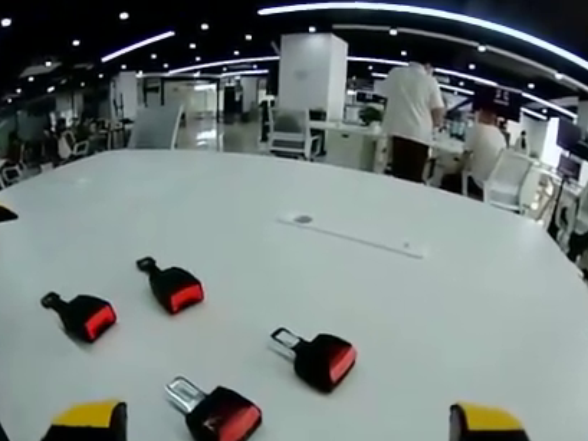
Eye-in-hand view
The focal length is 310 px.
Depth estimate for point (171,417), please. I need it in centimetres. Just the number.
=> 20.5
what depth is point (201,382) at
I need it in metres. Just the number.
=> 0.246
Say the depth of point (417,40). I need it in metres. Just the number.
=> 4.783
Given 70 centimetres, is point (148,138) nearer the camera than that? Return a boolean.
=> false
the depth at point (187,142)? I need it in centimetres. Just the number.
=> 546.8
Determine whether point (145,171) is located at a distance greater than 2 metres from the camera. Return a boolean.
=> false
